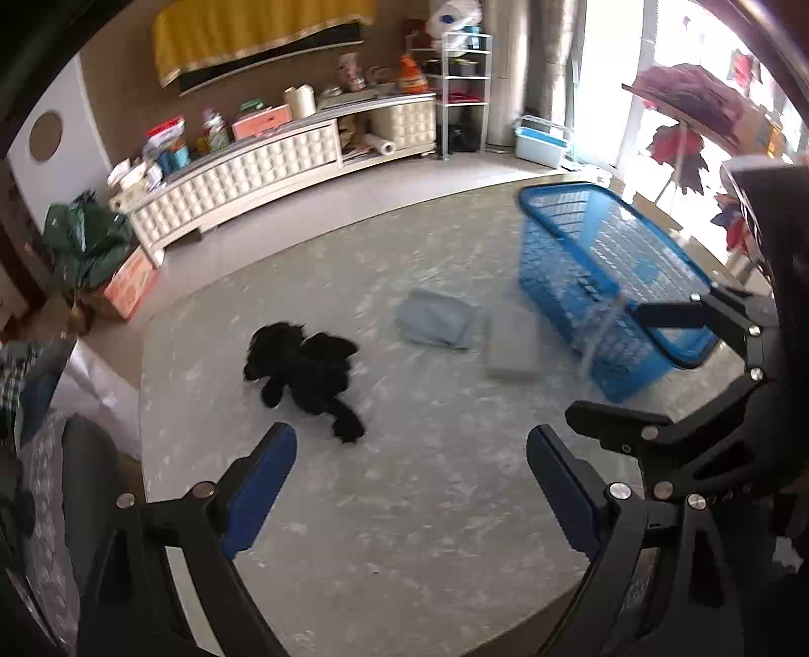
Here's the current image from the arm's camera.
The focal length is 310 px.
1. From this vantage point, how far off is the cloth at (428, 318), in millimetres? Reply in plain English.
From the viewpoint of this photo, the cloth at (428, 318) is 372 mm away.
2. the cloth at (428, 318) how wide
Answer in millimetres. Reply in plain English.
The estimated width of the cloth at (428, 318) is 95 mm.
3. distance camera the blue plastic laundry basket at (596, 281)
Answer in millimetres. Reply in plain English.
The distance from the camera to the blue plastic laundry basket at (596, 281) is 234 mm.
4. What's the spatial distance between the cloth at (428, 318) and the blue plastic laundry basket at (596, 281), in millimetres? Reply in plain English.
As the crow flies, the cloth at (428, 318) to the blue plastic laundry basket at (596, 281) is 199 mm.
